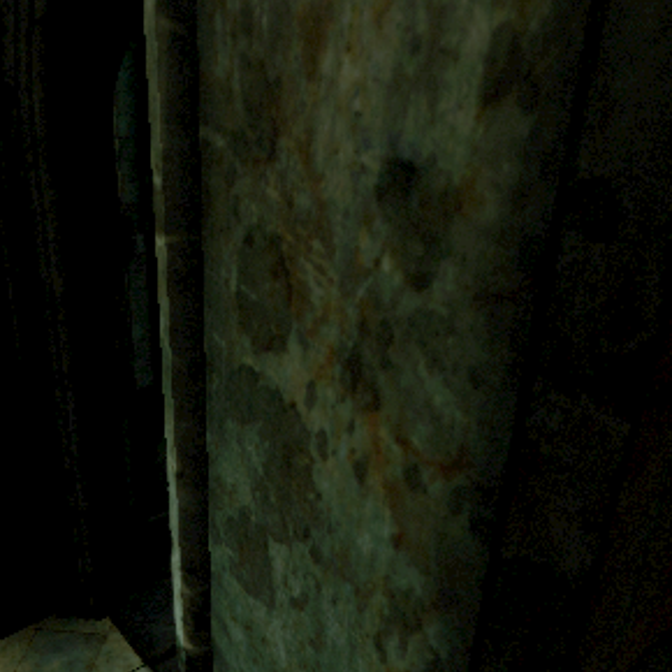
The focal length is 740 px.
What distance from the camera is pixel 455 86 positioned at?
0.54 metres

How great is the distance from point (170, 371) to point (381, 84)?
1.54 ft

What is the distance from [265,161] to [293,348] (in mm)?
189

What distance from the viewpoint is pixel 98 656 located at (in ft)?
16.9

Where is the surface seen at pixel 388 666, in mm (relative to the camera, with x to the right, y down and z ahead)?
(54, 348, 771)

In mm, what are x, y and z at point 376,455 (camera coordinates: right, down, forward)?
(38, 115, 703)

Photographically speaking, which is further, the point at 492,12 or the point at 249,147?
the point at 249,147

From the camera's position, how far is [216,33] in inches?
29.0

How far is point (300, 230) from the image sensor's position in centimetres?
71

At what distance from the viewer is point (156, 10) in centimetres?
75

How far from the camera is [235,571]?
99cm

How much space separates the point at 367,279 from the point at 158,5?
36 cm

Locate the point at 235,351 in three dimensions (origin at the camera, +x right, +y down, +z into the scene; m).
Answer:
(-0.12, 0.02, 0.85)

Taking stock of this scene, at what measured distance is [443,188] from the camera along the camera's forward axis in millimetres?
568

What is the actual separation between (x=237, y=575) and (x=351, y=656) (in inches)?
8.9

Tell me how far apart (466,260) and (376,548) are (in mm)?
324

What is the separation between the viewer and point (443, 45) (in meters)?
0.54

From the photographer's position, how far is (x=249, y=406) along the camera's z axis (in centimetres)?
86

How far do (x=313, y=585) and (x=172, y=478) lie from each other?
258mm

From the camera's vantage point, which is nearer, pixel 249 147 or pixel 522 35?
pixel 522 35
